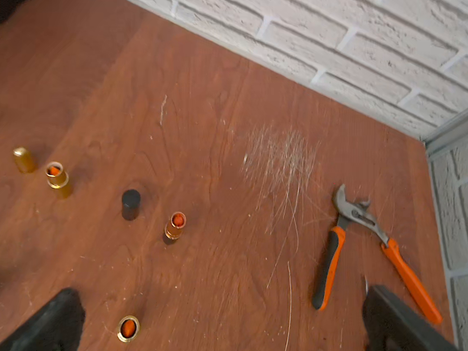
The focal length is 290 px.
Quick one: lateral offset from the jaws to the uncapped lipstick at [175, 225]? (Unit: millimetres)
left: 55 millimetres
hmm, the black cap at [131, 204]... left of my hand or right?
left
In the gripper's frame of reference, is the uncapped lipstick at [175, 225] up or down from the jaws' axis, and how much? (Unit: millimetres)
down: 121 millimetres
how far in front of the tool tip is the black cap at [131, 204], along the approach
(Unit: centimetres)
roughly 19 centimetres
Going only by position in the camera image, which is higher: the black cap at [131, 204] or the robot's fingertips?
the black cap at [131, 204]
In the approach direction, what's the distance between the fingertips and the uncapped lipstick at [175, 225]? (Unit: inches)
roughly 7 inches
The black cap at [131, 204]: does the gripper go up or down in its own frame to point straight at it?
down
